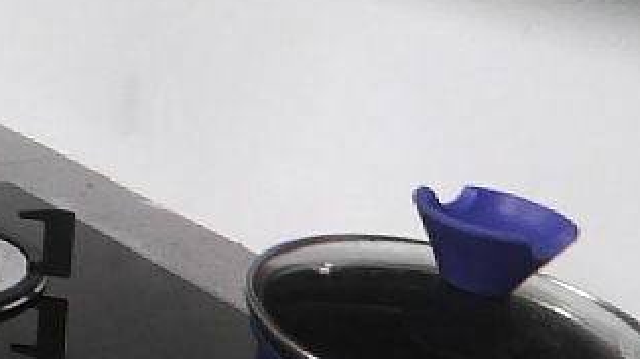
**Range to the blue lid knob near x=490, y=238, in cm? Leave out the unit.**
34.6

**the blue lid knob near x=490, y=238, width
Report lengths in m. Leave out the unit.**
0.051

